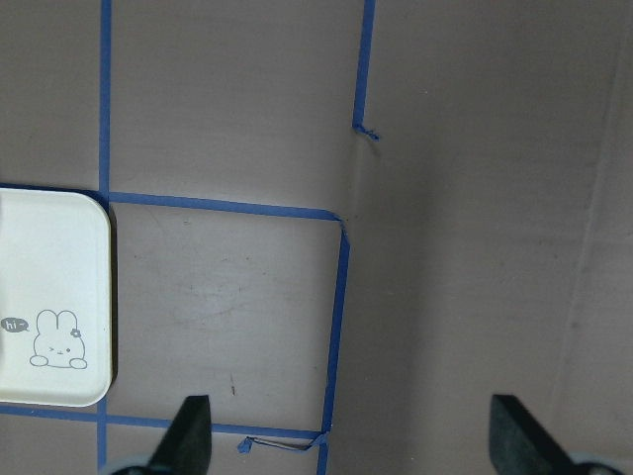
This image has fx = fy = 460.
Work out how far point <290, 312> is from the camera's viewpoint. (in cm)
~46.9 cm.
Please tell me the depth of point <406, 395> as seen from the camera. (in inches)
~19.1 in.
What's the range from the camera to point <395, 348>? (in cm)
~47.6 cm.
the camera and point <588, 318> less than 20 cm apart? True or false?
False.
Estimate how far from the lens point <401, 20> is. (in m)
~0.421 m.
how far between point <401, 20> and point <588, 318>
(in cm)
~35.1 cm.
